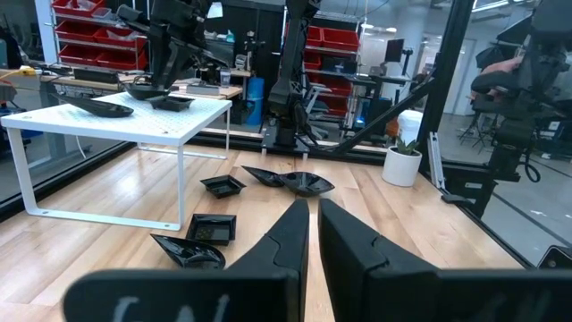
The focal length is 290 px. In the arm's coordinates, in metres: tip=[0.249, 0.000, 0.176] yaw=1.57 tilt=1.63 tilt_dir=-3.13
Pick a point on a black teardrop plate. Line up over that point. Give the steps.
Black teardrop plate: pixel (193, 254)
Where the gripper would land: below the picture
Offset right in the picture ≈ -0.100 m
Offset up in the picture ≈ 0.186 m
Picture right, in the arm's axes = (cos(yaw), sin(yaw)) = (cos(1.57), sin(1.57)) = (0.001, 1.000)
Picture up, in the arm's axes = (-sin(yaw), cos(yaw)) = (-1.000, 0.001)
Move = offset right × picture right + offset up × picture up = -0.100 × (0.001, 1.000) + 0.186 × (-1.000, 0.001) = (-0.186, -0.100) m
Goal = tip + move = (0.249, 0.000) + (-0.186, -0.100) = (0.063, -0.100) m
Distance to move = √((-0.186)² + (-0.100)²) = 0.211 m
Lined up already (within 0.02 m)? 0.211 ≥ 0.02, so no
